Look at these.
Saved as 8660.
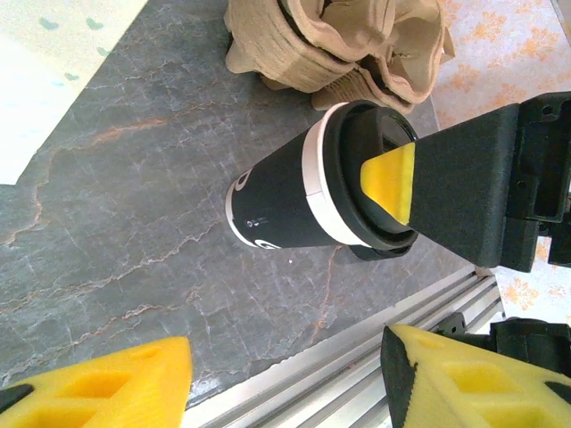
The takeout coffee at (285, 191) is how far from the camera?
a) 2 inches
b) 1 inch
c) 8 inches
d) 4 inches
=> c) 8 inches
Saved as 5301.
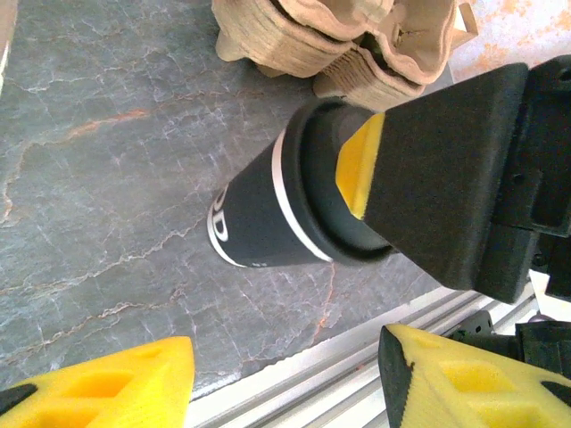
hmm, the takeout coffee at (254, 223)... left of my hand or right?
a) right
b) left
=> b) left
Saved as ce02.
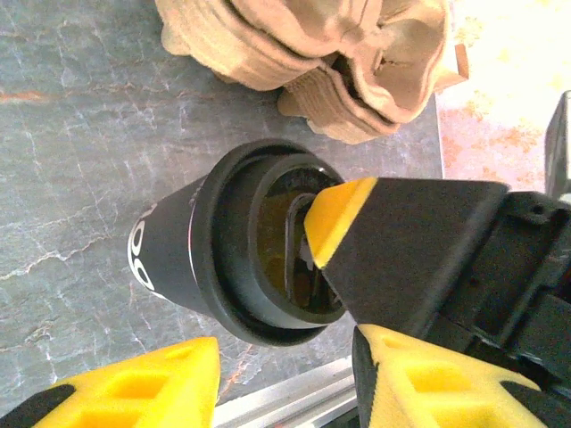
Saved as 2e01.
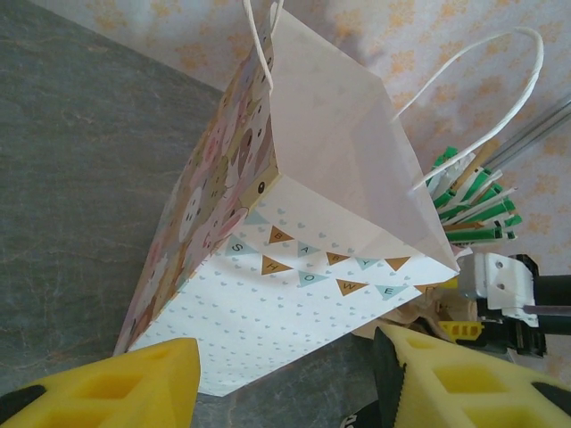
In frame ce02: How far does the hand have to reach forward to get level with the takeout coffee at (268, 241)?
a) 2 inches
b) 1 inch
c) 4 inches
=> a) 2 inches
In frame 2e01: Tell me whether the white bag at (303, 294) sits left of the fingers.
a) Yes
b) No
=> b) No
